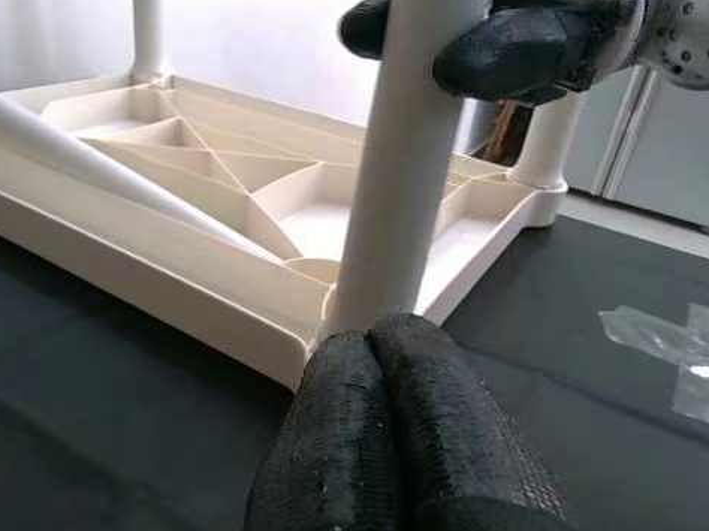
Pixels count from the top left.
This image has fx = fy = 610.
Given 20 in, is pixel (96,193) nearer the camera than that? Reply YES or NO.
YES

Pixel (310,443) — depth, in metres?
About 0.066 m

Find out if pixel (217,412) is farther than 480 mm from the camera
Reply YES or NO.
NO

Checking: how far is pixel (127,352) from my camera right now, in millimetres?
About 325 mm

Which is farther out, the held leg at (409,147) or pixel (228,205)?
Pixel (228,205)

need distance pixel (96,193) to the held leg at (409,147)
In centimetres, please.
About 24.6 cm

